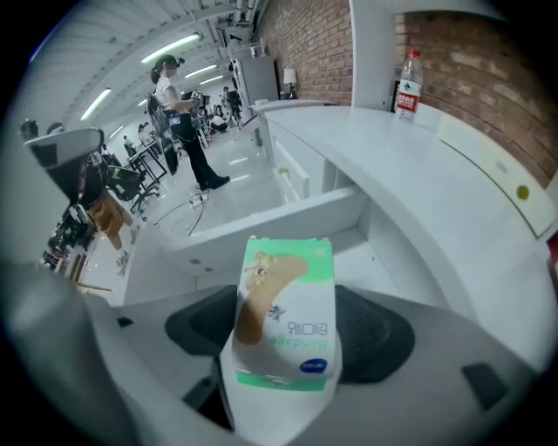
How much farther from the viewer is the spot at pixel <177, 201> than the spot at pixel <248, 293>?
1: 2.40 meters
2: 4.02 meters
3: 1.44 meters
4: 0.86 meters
3: 1.44 meters
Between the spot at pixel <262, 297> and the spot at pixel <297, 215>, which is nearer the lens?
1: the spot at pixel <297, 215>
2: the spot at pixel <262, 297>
2: the spot at pixel <262, 297>
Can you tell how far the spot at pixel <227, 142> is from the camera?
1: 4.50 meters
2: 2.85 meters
2: 2.85 meters
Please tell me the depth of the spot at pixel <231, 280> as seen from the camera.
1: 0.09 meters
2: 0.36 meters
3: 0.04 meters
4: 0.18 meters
4: 0.18 meters
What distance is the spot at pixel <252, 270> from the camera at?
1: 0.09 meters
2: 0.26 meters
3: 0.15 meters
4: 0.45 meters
1: 0.09 meters
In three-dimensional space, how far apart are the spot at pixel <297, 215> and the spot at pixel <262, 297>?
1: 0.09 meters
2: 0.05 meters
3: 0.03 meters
1: 0.09 meters
